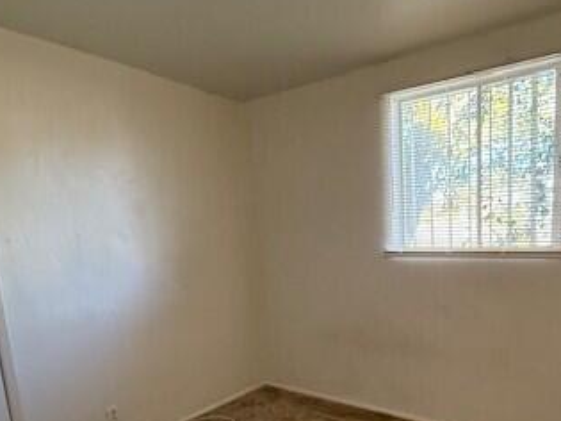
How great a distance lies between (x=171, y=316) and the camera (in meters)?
3.26

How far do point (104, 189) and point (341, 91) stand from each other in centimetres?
172

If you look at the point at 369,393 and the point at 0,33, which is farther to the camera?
the point at 369,393

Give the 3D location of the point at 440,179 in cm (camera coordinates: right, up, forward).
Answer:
(103, 17, 283)

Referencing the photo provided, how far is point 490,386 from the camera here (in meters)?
2.52

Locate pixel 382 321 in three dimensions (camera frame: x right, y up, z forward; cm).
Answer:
(74, -82, 308)

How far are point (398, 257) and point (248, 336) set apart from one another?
156cm

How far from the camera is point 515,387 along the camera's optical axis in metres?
2.42

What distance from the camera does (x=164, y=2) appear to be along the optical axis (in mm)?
2343

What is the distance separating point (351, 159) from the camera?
3245 mm

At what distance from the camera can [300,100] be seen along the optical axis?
3.57m

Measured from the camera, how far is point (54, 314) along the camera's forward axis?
261 cm

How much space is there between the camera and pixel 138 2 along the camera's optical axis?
2.34m

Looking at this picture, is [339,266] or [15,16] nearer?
[15,16]

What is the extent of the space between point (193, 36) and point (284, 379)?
8.70 ft

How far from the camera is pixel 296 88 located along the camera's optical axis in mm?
3588

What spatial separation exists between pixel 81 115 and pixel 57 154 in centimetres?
29

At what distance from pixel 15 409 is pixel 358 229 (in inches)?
92.4

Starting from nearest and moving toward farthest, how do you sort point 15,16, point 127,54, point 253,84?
point 15,16 < point 127,54 < point 253,84

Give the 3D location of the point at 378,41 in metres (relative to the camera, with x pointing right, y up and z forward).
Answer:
(0.59, 0.94, 2.80)

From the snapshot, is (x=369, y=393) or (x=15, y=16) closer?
(x=15, y=16)

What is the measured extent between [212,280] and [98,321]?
973mm

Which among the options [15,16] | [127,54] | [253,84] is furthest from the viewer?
[253,84]
